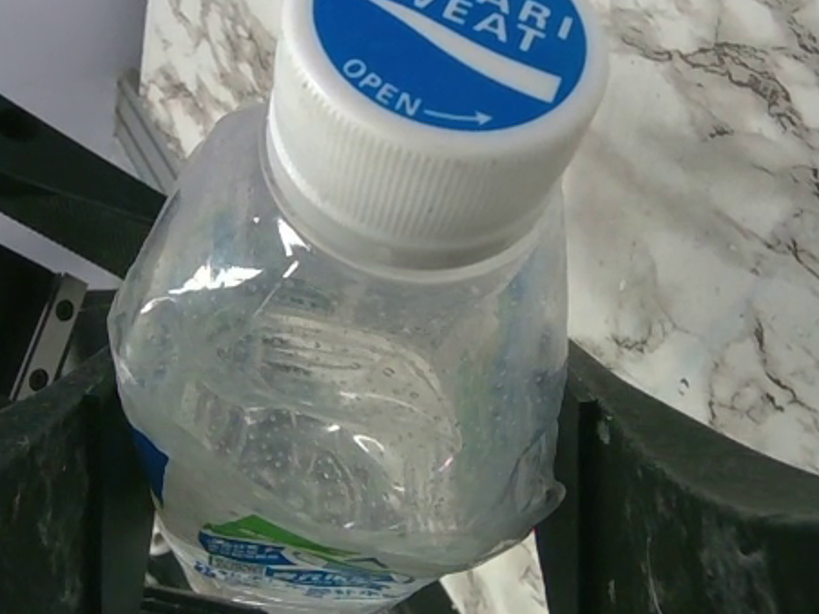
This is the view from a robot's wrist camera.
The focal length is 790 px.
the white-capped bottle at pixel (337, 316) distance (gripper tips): 6.0 cm
